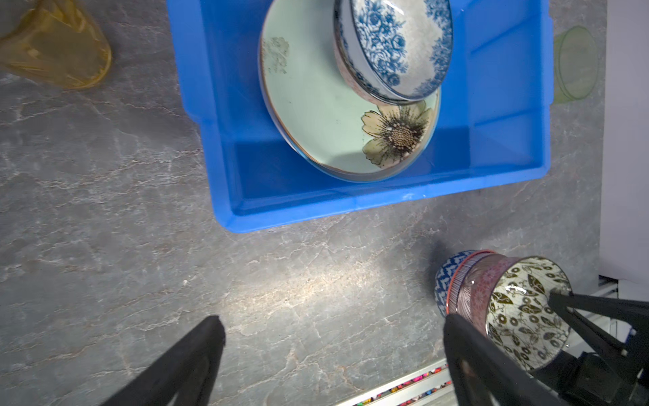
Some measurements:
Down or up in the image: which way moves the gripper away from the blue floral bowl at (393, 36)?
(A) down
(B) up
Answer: (A)
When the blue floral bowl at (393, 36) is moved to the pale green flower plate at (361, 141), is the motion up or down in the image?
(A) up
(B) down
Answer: (B)
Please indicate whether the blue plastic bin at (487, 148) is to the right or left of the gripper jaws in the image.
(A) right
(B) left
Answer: (A)
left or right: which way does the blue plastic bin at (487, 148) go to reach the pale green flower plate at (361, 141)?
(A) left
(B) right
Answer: (A)
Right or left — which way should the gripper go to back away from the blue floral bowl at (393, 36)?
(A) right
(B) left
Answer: (B)
